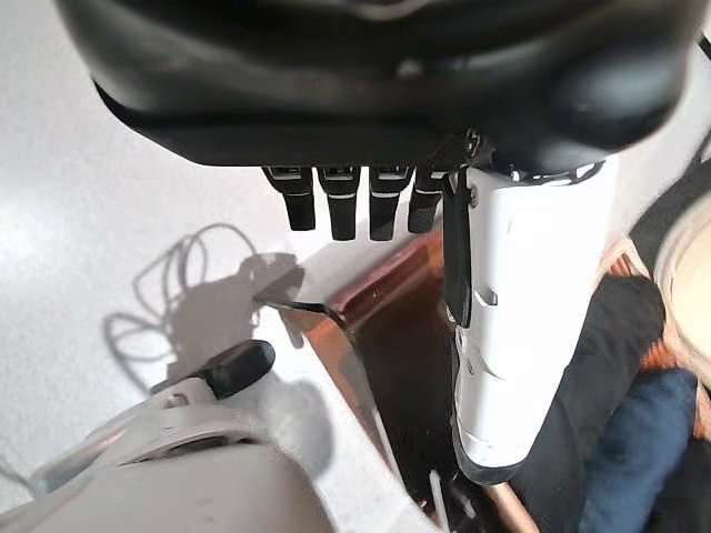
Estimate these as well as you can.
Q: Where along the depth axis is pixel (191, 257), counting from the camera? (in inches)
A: 22.2 inches
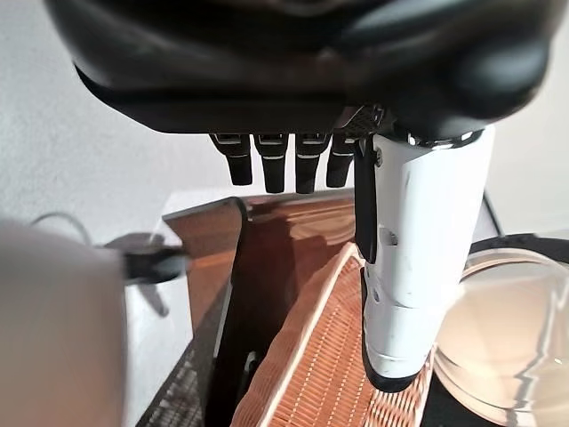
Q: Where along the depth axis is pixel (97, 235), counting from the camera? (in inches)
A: 21.2 inches
